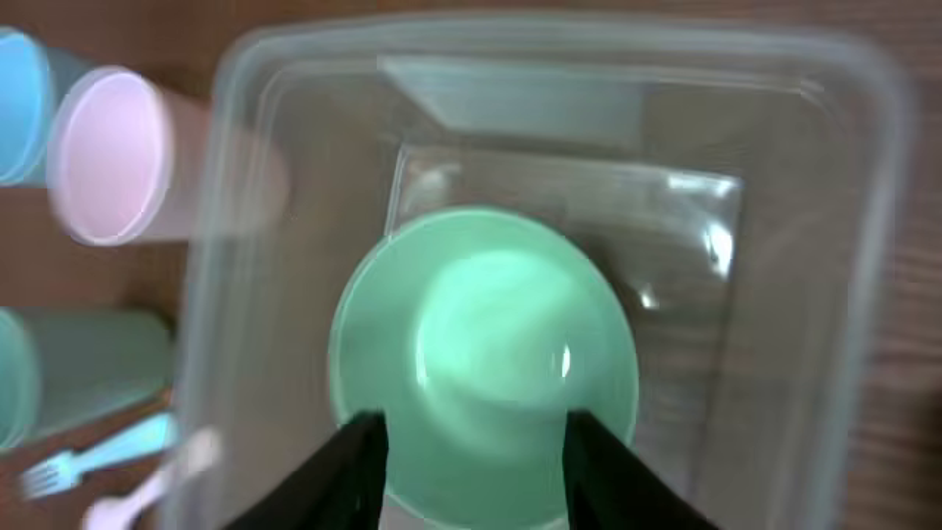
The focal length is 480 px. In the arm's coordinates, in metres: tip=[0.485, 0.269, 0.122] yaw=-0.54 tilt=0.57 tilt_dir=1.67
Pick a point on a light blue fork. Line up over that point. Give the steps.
Light blue fork: pixel (149, 436)
Spot straight below the gripper: (569, 347)
Offset right in the image ≈ -0.266 m
Offset up in the image ≈ -0.074 m
Image right, in the arm's axes = (cos(yaw), sin(yaw)) = (cos(-0.54), sin(-0.54)) = (0.858, -0.514)
Image up, in the arm's axes = (-sin(yaw), cos(yaw)) = (0.514, 0.858)
Move = offset right × image right + offset up × image up = -0.266 × (0.858, -0.514) + (-0.074) × (0.514, 0.858) = (-0.266, 0.073) m
Target = tip + move = (0.485, 0.269) + (-0.266, 0.073) = (0.219, 0.342) m
Length of the move = √((-0.266)² + 0.073²) = 0.276 m
Lined up before the move (within 0.02 m)? 0.276 ≥ 0.02, so no
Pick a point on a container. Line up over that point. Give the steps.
Container: pixel (698, 142)
Spot straight below the gripper: (569, 347)
Offset right in the image ≈ 0.051 m
Offset up in the image ≈ 0.084 m
Image right, in the arm's axes = (cos(yaw), sin(yaw)) = (cos(-0.54), sin(-0.54)) = (0.858, -0.514)
Image up, in the arm's axes = (-sin(yaw), cos(yaw)) = (0.514, 0.858)
Move = offset right × image right + offset up × image up = 0.051 × (0.858, -0.514) + 0.084 × (0.514, 0.858) = (0.087, 0.046) m
Target = tip + move = (0.485, 0.269) + (0.087, 0.046) = (0.572, 0.315) m
Length of the move = √(0.087² + 0.046²) = 0.098 m
Lined up before the move (within 0.02 m)? 0.098 ≥ 0.02, so no
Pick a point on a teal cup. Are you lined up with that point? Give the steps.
Teal cup: pixel (40, 71)
Spot straight below the gripper: (569, 347)
Offset right in the image ≈ -0.235 m
Offset up in the image ≈ 0.126 m
Image right, in the arm's axes = (cos(yaw), sin(yaw)) = (cos(-0.54), sin(-0.54)) = (0.858, -0.514)
Image up, in the arm's axes = (-sin(yaw), cos(yaw)) = (0.514, 0.858)
Move = offset right × image right + offset up × image up = -0.235 × (0.858, -0.514) + 0.126 × (0.514, 0.858) = (-0.137, 0.229) m
Target = tip + move = (0.485, 0.269) + (-0.137, 0.229) = (0.348, 0.498) m
Length of the move = √((-0.137)² + 0.229²) = 0.267 m
Lined up (within 0.02 m)? 0.267 ≥ 0.02, so no
